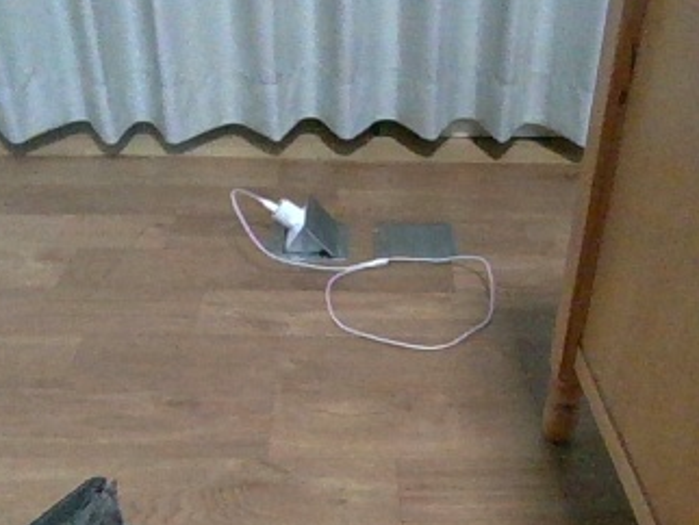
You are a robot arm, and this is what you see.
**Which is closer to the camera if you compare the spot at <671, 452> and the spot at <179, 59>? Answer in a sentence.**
The spot at <671, 452> is in front.

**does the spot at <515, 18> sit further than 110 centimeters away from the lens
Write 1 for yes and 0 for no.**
1

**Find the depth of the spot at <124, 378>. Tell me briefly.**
Depth: 102.5 centimeters.

